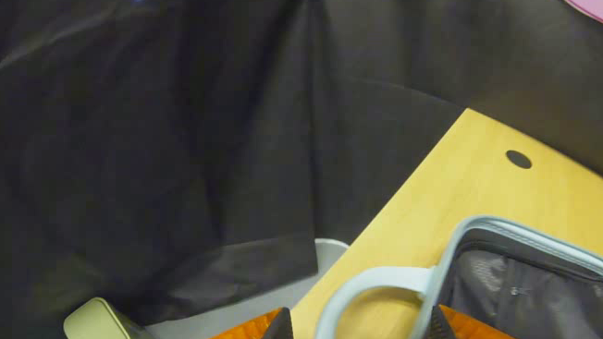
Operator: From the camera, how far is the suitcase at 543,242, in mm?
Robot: 196 mm
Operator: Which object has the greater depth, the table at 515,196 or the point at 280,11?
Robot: The point at 280,11
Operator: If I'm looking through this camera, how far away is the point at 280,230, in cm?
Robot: 81.7 cm
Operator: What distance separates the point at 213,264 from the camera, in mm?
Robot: 752 mm
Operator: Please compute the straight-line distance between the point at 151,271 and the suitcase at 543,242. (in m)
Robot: 0.758 m
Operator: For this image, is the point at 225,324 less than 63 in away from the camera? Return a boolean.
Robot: True
